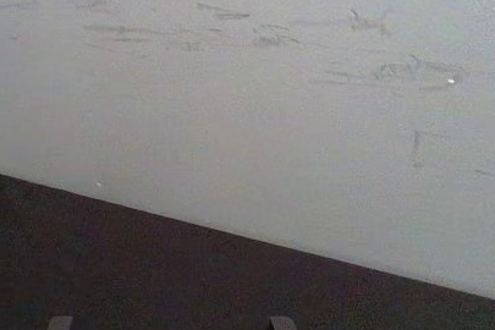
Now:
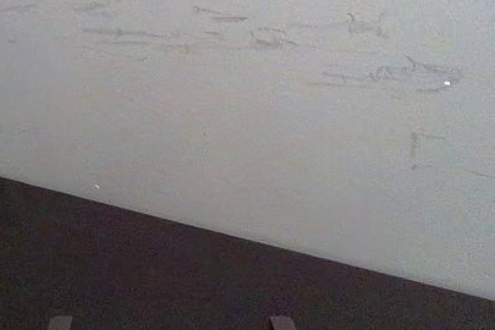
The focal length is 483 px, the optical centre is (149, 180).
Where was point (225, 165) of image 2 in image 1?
[227, 163]
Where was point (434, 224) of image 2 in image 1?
[437, 223]
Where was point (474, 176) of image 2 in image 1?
[478, 175]
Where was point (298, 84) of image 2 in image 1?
[301, 82]
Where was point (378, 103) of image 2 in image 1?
[381, 101]
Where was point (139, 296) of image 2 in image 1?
[141, 294]
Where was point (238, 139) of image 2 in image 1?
[240, 137]
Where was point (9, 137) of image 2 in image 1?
[10, 134]
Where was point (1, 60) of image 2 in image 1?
[3, 57]
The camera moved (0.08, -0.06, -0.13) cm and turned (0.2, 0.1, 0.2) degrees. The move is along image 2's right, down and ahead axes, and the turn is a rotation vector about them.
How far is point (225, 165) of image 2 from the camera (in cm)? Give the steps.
Match in image 1: (227, 163)
Lens distortion: small
Without the rotation = (227, 163) rotated by (-0.2, -0.1, -0.2) degrees = (226, 164)
Shift in x = 226 − 225 = 1 px, too small to triangulate
Depth by eye ≈ 40.0 cm
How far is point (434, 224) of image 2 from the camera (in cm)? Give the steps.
Match in image 1: (437, 223)
Lens distortion: small
Without the rotation = (437, 223) rotated by (-0.2, -0.1, -0.2) degrees = (436, 224)
Shift in x = 436 − 434 = 2 px, too small to triangulate
Depth by eye ≈ 35.1 cm
